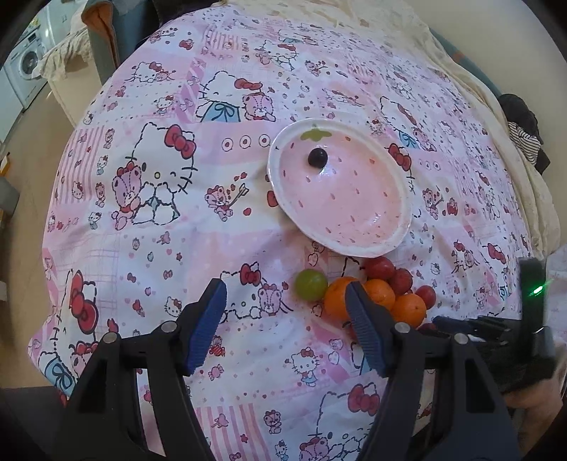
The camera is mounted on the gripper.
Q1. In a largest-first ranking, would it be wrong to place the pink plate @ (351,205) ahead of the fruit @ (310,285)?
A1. no

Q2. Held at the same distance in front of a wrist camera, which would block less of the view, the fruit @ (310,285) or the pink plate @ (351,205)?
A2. the fruit

